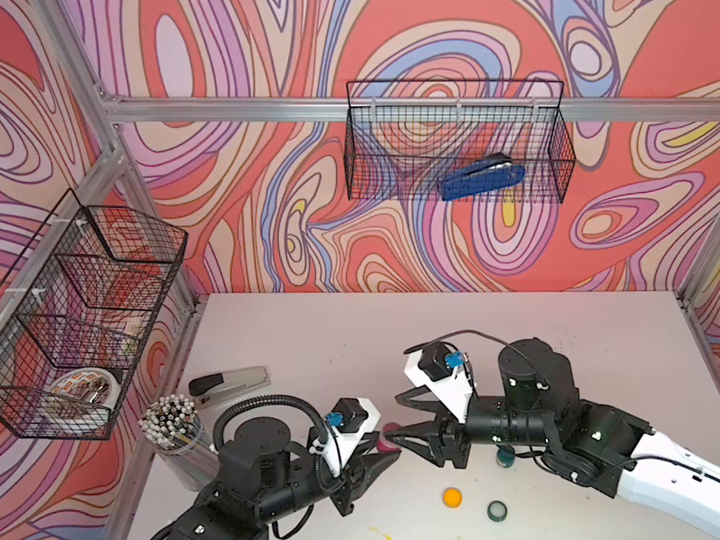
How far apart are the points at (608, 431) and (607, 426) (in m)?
0.008
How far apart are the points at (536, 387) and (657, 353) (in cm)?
73.4
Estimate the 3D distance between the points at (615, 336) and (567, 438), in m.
0.677
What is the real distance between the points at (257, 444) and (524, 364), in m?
0.283
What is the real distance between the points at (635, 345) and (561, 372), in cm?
71.0
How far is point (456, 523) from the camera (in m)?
0.905
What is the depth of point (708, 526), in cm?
42.2
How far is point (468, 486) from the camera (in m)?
0.930
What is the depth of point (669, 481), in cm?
48.2
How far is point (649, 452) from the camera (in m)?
0.499
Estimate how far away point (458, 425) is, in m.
0.586
